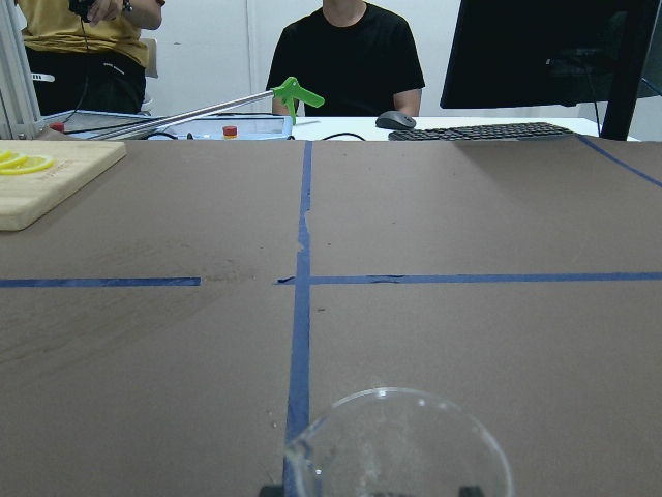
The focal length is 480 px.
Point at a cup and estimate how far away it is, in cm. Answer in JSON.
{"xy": [385, 442], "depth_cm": 21.1}
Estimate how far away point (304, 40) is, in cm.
158.3
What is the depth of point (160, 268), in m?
0.349
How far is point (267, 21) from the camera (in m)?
2.349
